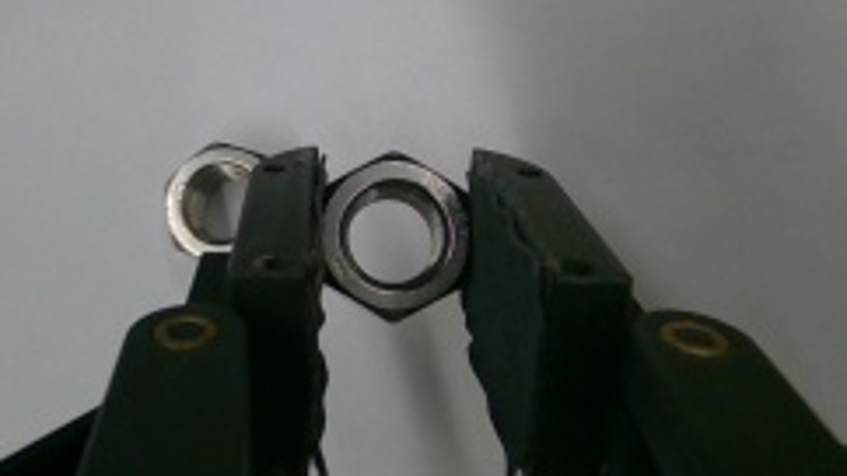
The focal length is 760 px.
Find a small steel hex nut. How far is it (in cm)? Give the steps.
Location: (222, 162)
Endpoints: (187, 248), (222, 146)
Size in the image = √((222 - 187)² + (248 - 146)²) = 108 px
True size ≈ 2.0 cm
Depth = focal length × true size / size in the image = 760 × 2.0 / 108 = 14.1 cm
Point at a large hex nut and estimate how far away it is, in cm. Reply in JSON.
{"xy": [393, 180], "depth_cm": 10.8}
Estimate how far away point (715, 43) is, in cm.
14.5
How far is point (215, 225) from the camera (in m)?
0.148
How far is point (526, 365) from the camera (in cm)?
7.8
